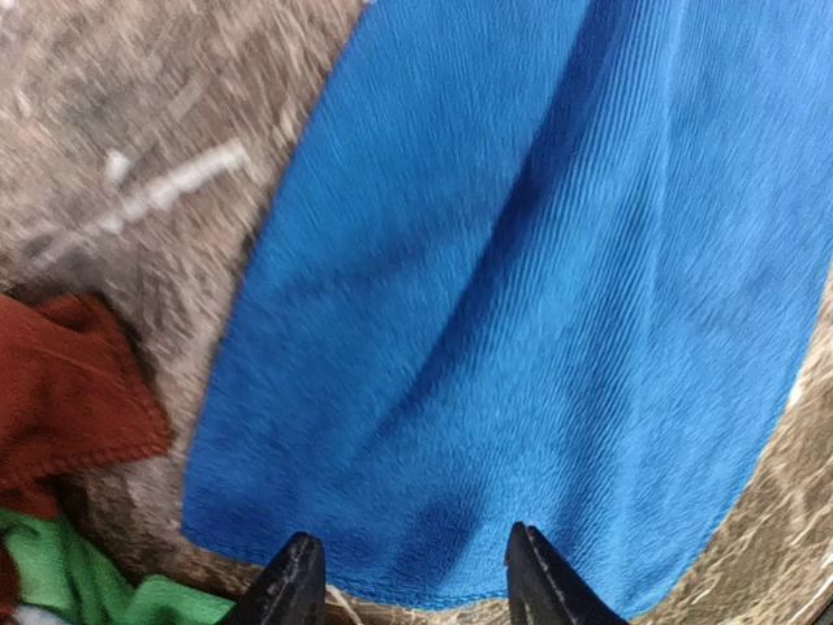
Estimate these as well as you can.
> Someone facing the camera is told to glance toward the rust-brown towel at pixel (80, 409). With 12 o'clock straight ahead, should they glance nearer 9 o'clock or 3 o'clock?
3 o'clock
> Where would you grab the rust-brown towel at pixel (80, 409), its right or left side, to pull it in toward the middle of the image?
right
